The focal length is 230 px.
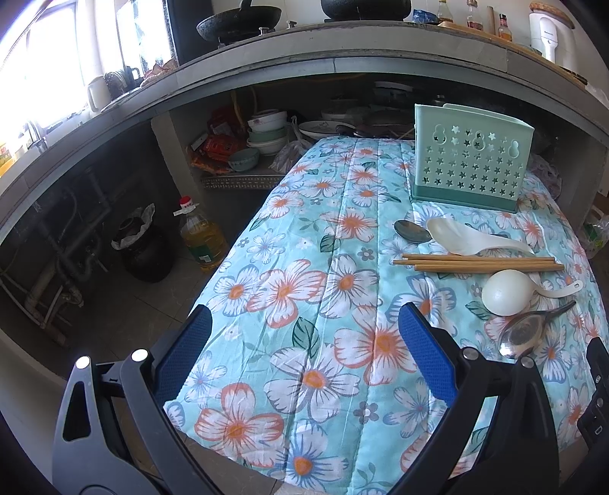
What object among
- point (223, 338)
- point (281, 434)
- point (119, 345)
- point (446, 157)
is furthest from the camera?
point (119, 345)

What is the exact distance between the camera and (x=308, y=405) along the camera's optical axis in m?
0.14

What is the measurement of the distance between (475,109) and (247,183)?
2.272ft

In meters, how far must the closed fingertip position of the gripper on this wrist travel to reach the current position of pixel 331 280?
0.09

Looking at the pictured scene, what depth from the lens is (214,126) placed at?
0.82 meters

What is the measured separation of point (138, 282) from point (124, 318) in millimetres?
209

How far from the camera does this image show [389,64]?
36.1 centimetres

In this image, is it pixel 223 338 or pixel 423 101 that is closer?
pixel 223 338

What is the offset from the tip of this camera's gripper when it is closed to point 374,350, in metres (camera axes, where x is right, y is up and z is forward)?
(0.053, -0.050, 0.032)

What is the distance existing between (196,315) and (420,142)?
31.3 cm

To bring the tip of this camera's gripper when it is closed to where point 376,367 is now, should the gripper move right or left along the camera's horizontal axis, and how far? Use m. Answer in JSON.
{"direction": "right", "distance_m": 0.053}

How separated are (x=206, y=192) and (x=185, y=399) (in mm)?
825

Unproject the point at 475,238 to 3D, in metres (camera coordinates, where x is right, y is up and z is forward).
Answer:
(0.208, 0.004, 0.232)

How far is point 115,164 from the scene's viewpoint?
86.5 centimetres

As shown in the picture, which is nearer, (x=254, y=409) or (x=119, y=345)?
(x=254, y=409)

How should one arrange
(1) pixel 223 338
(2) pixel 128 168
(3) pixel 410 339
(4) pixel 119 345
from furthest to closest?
(2) pixel 128 168, (4) pixel 119 345, (1) pixel 223 338, (3) pixel 410 339

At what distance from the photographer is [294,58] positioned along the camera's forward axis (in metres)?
0.37

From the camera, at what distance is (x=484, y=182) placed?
0.841 feet

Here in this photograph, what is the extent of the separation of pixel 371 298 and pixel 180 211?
0.74 m

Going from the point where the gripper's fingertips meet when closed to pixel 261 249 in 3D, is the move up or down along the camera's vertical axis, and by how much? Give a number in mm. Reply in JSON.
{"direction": "up", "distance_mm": 26}

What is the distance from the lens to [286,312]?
201 millimetres

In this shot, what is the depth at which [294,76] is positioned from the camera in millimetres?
445

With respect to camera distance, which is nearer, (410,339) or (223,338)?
(410,339)

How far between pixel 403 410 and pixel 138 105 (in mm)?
962

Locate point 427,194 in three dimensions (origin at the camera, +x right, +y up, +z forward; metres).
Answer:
(0.180, 0.070, 0.309)

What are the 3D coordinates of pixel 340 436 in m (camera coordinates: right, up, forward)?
(0.024, -0.135, 0.119)

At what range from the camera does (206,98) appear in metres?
0.73
